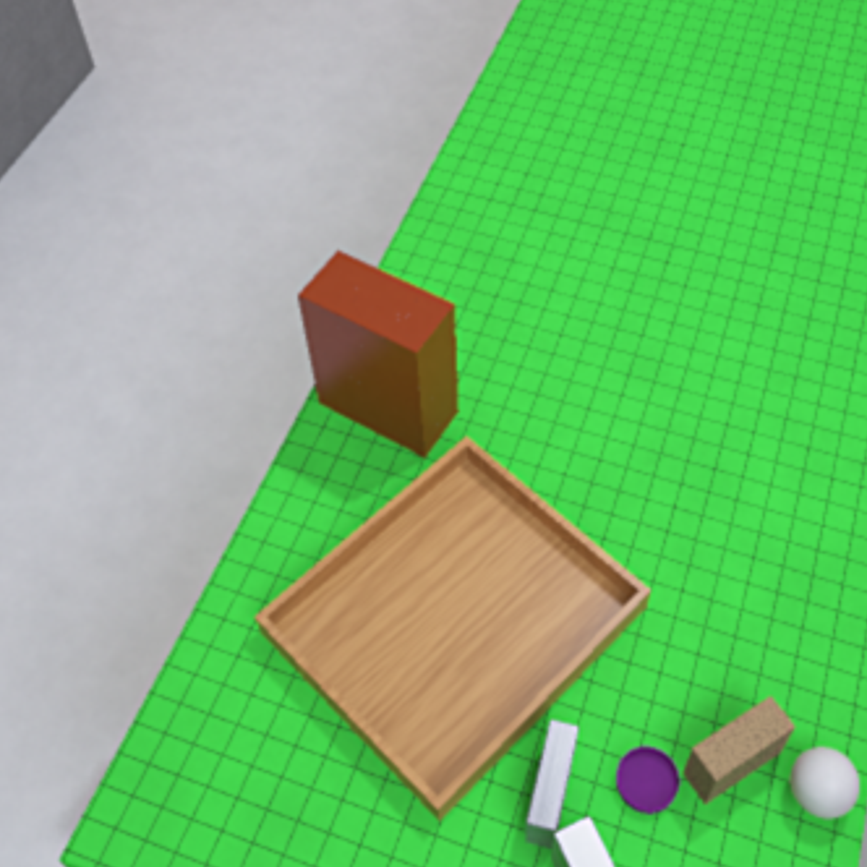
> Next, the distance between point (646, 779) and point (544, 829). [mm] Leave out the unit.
109
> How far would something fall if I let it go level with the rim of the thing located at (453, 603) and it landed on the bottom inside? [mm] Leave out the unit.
26
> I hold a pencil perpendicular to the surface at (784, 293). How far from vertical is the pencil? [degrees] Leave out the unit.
0
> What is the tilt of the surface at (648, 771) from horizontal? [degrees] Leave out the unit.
1
